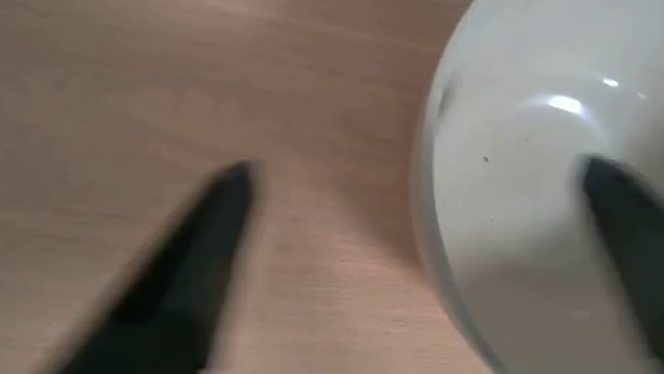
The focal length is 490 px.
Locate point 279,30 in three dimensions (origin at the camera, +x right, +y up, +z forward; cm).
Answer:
(-1.8, 5.4, 16.9)

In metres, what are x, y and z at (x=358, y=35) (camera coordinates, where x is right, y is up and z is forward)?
(0.010, 0.054, 0.173)

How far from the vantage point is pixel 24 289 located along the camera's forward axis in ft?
0.481

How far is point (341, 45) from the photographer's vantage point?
172mm

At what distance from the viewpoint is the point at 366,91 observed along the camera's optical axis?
17.1cm

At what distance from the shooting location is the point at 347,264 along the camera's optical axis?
0.535 feet

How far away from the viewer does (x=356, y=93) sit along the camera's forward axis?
0.170 metres

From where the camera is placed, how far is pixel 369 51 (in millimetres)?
173

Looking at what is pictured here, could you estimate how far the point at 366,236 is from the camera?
0.541 feet

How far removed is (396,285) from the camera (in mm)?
165

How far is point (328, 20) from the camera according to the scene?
0.568 feet
